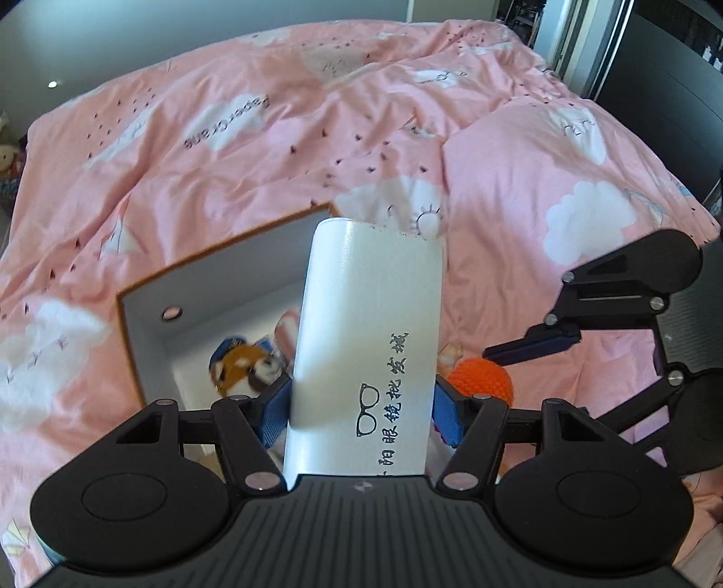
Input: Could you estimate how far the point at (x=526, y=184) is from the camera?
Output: 15.8 in
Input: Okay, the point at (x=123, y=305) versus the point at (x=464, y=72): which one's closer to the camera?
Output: the point at (x=123, y=305)
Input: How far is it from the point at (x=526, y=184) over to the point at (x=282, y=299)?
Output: 13.9 in
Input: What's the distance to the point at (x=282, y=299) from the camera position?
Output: 14.2 in
